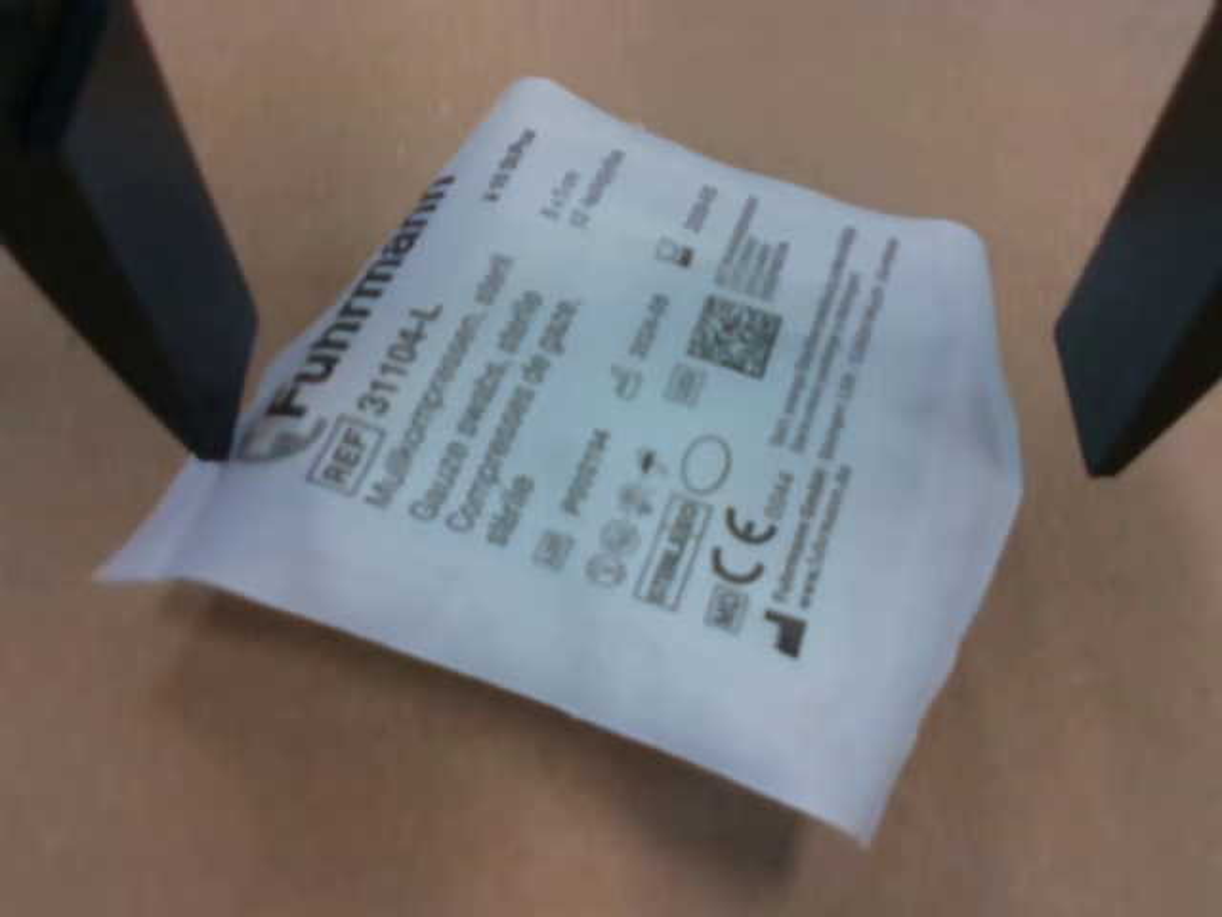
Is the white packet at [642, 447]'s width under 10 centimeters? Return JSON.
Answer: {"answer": true}
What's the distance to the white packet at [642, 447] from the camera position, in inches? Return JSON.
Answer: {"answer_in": 4.5}
